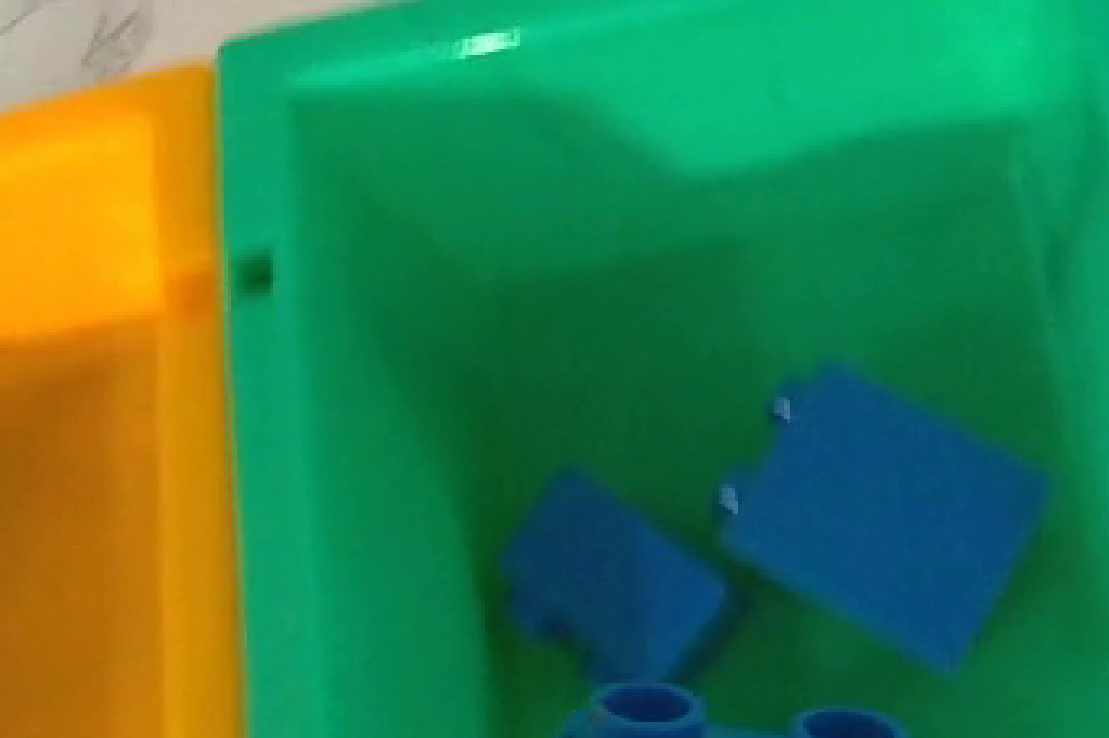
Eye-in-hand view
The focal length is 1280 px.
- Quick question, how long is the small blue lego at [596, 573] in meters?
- 0.032 metres
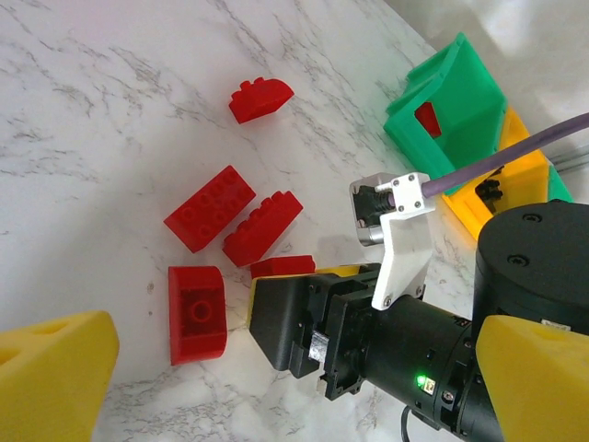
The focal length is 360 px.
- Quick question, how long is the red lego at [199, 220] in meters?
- 0.064 metres
